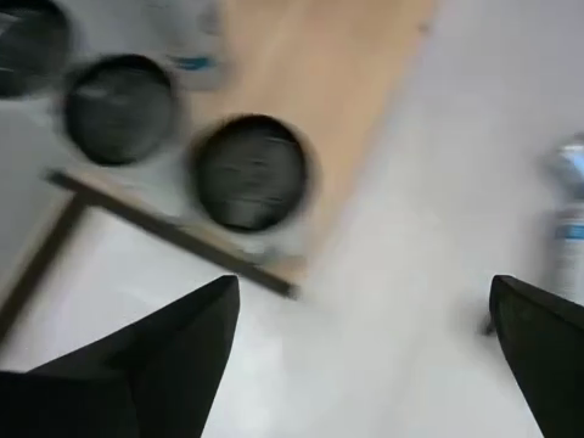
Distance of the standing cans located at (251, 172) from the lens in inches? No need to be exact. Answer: 7
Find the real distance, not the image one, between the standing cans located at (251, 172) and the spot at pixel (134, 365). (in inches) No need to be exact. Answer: 4
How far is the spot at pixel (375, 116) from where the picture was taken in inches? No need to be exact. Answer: 13
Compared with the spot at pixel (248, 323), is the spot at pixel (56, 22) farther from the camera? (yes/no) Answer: no
